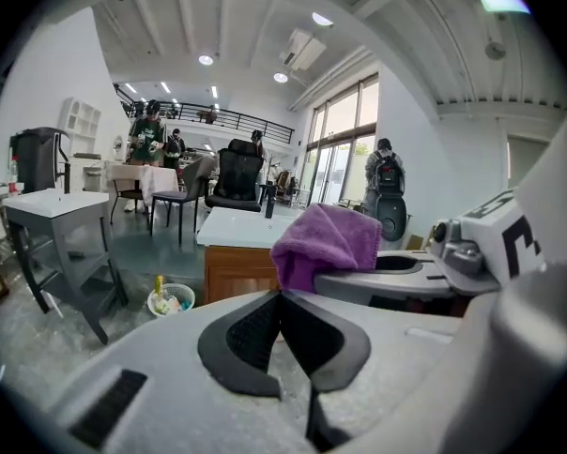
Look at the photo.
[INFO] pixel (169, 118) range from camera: 364 centimetres.
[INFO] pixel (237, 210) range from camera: 80 centimetres.
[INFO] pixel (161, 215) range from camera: 163 centimetres.
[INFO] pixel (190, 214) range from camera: 198 centimetres.
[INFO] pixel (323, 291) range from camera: 11 centimetres.
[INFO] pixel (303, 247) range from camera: 10 centimetres.
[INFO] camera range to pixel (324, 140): 424 centimetres.
